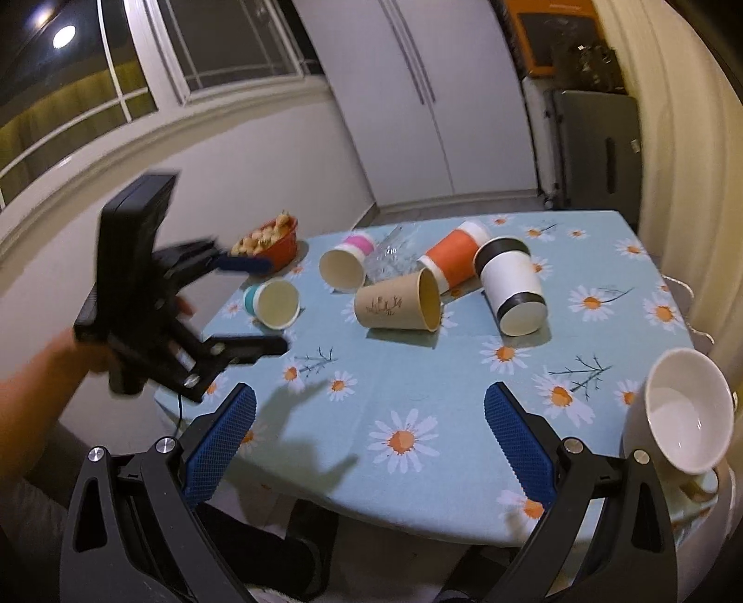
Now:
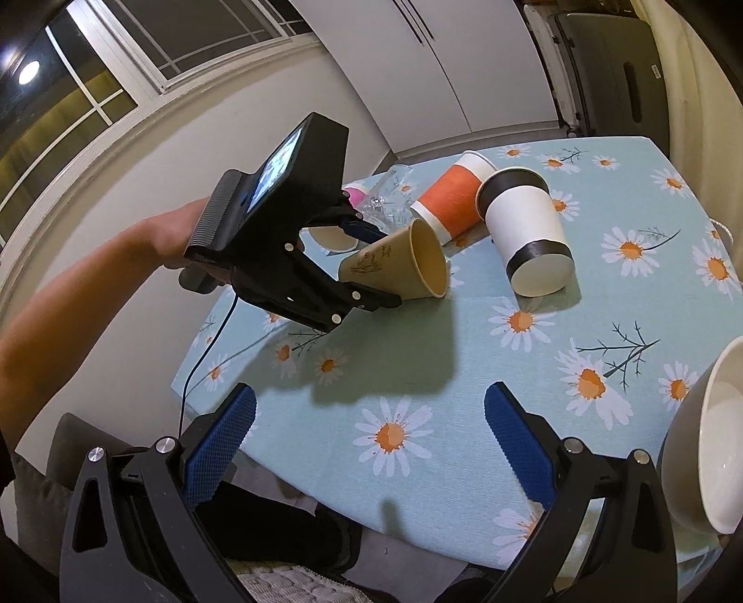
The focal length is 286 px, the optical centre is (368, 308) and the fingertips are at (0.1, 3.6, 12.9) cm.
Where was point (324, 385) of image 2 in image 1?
[336, 401]
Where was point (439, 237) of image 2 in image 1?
[439, 286]
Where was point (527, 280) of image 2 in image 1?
[512, 322]
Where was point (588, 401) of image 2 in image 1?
[559, 408]
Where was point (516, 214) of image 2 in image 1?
[506, 272]
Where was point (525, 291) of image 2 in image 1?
[509, 330]
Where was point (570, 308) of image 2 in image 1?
[543, 344]
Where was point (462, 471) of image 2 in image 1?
[468, 464]
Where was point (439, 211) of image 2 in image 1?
[443, 265]
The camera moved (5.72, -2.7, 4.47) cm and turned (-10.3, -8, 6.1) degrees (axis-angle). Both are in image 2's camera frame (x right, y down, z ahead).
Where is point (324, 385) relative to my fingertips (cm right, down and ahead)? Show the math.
Same point in image 1: (336, 401)
Lens distortion: small
With the camera's turn undone = (336, 401) rotated by (10.3, 8, -6.1) degrees = (384, 347)
Parallax in x = 384 − 324 = 60 px
Pixels from centre = 384 − 368 = 16 px
Depth = (focal length × move right − pixels from centre × move ahead) / parallax = (286 × 5.72 − 16 × 4.47) / 60 = (1635.92 − 71.52) / 60 = 1564.4 / 60 = 26.1 cm
Right of the camera ≈ -4.1 cm
Down from the camera ≈ 7.3 cm
From the fingertips = (right, down, depth) − fingertips = (-4.1, 7.3, 26.1) − (0.1, 3.6, 12.9) = (-4.2, 3.7, 13.2) cm
Between the fingers? no
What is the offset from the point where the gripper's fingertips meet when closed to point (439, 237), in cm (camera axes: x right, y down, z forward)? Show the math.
Same point in image 1: (439, 286)
Lens distortion: small
With the camera's turn undone = (439, 286) rotated by (10.3, 8, -6.1) degrees = (481, 220)
Parallax in x = 481 − 439 = 42 px
Pixels from centre = 481 − 368 = 113 px
Depth = (focal length × move right − pixels from centre × move ahead) / parallax = (286 × 5.72 − 113 × 4.47) / 42 = (1635.92 − 505.11) / 42 = 1130.81 / 42 = 26.9 cm
Right of the camera ≈ 6.9 cm
Down from the camera ≈ -6.9 cm
From the fingertips = (right, down, depth) − fingertips = (6.9, -6.9, 26.9) − (0.1, 3.6, 12.9) = (6.8, -10.5, 14.0) cm
Between the fingers? no
